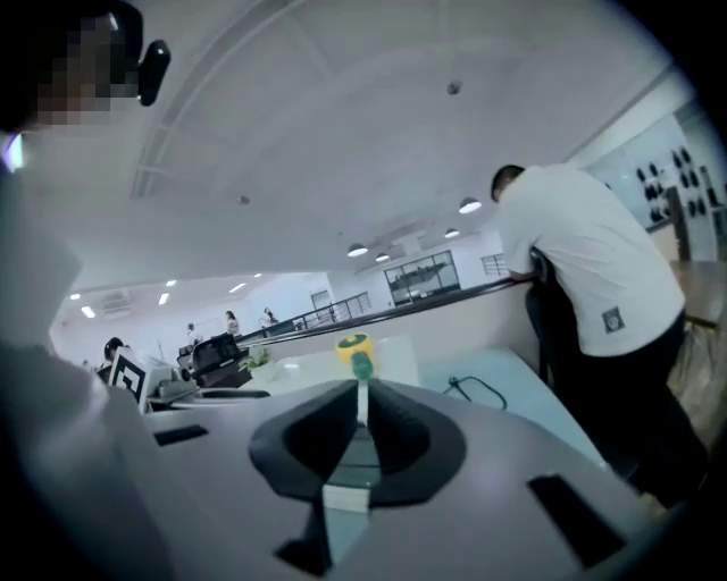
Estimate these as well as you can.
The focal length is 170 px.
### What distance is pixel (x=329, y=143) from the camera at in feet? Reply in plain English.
Estimated at 7.0 feet.

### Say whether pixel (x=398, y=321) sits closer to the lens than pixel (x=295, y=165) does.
yes

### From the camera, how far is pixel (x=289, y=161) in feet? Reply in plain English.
Close to 7.2 feet.

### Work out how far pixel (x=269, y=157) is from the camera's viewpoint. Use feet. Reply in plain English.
Somewhere near 6.5 feet.

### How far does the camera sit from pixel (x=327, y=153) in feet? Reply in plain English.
Its depth is about 7.5 feet.

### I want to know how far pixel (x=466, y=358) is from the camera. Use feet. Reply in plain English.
That's 2.2 feet.

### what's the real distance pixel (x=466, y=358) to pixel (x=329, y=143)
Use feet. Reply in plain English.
Roughly 10.3 feet in a straight line.

